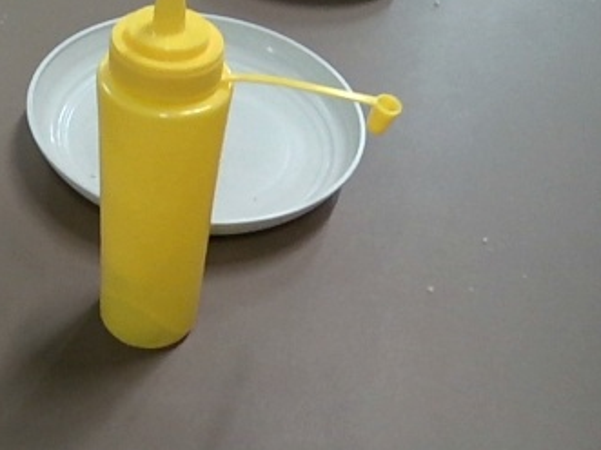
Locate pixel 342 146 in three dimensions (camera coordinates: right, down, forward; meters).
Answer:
(0.023, -0.046, 0.433)

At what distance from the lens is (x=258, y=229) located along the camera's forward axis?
1.283 feet

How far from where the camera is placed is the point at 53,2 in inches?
20.12

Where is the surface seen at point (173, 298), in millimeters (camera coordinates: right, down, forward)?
(-55, 32, 297)

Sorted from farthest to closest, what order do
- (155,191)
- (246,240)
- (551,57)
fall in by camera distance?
(551,57) > (246,240) > (155,191)

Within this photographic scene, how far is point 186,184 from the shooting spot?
24.7cm

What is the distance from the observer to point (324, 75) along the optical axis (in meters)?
0.469

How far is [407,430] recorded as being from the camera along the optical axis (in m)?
0.322

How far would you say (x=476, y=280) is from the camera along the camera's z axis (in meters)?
0.401

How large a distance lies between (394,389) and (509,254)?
0.419 feet

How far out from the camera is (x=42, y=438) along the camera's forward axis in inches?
10.88

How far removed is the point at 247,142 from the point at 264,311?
123 mm

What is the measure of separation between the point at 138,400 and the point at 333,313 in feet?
0.366

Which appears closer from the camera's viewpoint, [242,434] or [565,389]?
[242,434]

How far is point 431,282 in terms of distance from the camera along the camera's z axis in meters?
0.393

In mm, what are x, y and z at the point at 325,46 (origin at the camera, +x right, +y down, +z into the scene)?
(17, -129, 540)

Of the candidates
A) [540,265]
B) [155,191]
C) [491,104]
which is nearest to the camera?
[155,191]

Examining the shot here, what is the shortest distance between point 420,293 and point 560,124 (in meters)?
0.213

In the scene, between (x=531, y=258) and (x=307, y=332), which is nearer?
(x=307, y=332)

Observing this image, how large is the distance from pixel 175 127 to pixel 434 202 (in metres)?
0.244

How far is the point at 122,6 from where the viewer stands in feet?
1.722

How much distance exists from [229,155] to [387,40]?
202 mm

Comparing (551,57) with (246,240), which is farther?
(551,57)
